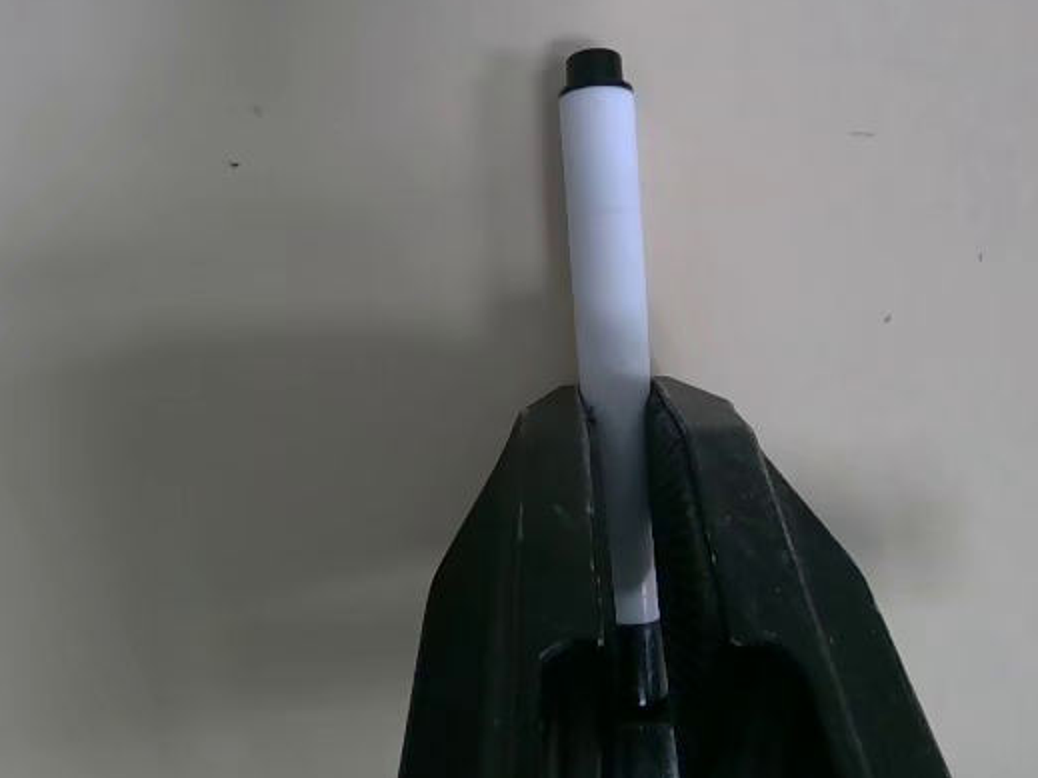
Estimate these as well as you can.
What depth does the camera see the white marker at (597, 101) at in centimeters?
9.5 cm
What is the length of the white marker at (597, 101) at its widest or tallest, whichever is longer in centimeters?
6.9 cm
